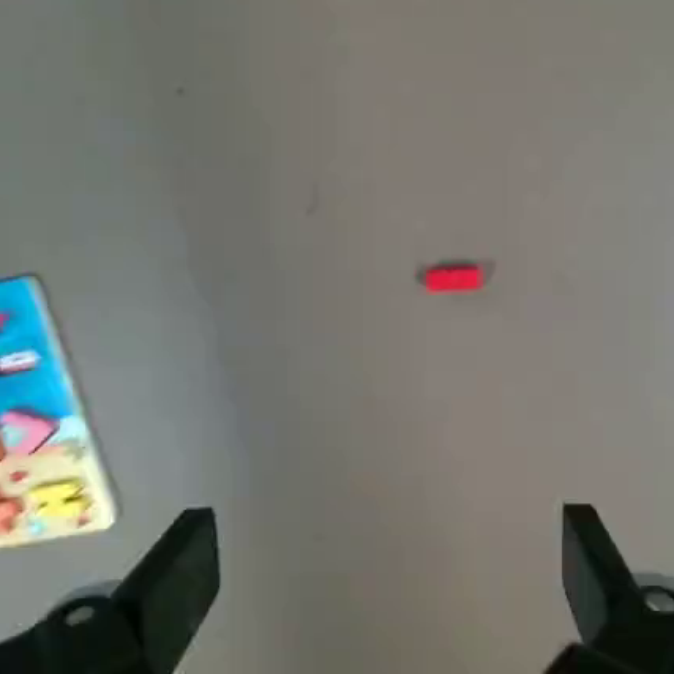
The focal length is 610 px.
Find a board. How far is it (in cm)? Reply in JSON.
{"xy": [13, 475], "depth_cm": 41.1}
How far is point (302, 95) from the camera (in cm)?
34.7
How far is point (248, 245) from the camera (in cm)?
36.8
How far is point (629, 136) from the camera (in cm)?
33.4
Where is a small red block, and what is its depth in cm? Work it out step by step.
Pixel: (452, 278)
Edge pixels: (422, 277), (485, 277)
Apparent size = 485 − 422 = 63 px
Physical size ≈ 3.6 cm
Distance from the camera = focal length × physical size / apparent size = 610 × 3.6 / 63 = 34.9 cm
